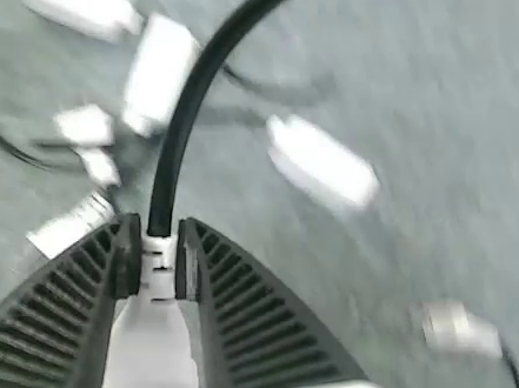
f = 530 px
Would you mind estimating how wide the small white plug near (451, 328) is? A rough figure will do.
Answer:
22 millimetres
